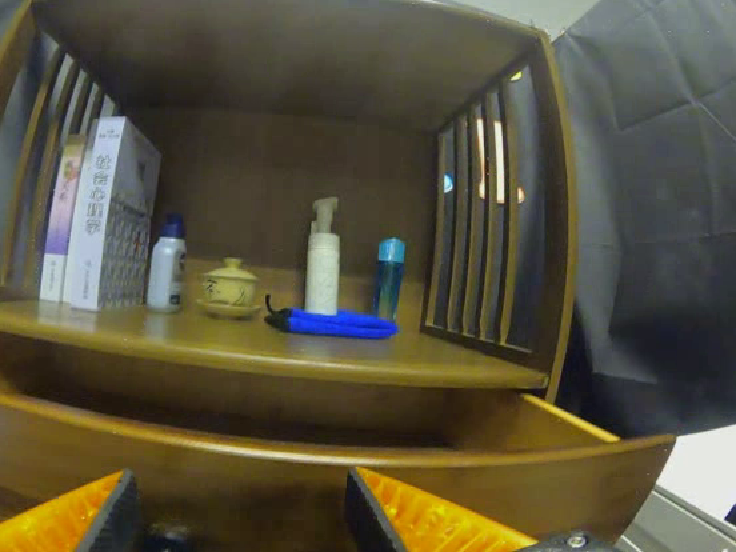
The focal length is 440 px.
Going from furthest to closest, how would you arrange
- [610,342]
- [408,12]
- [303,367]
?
[610,342] > [408,12] > [303,367]

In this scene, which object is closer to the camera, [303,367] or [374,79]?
[303,367]

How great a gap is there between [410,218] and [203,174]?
0.987ft

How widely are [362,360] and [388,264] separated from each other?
0.27 m

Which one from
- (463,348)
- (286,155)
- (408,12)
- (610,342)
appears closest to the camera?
(408,12)

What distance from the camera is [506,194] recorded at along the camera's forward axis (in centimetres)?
45.8

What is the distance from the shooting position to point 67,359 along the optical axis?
14.88 inches

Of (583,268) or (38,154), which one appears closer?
(38,154)

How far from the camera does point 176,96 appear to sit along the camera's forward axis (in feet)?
1.78

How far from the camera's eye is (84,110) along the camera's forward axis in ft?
1.46

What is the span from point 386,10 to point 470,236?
0.32 m

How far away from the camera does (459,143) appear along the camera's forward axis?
1.968ft

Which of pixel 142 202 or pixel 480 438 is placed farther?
pixel 142 202

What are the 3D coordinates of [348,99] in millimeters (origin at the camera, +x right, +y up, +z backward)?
(-12, 279, -564)

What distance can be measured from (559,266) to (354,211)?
12.88 inches

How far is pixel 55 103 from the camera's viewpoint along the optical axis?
382mm

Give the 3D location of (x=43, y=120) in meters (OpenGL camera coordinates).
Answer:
(-0.349, 0.214, -0.364)

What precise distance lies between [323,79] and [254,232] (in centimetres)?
25.5

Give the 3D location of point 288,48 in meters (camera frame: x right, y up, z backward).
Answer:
(-0.071, 0.300, -0.434)

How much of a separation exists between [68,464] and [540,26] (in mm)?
2041

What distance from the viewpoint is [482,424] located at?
0.37m

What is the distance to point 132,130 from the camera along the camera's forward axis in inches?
16.57

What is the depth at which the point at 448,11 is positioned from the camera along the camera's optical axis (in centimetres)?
34.7
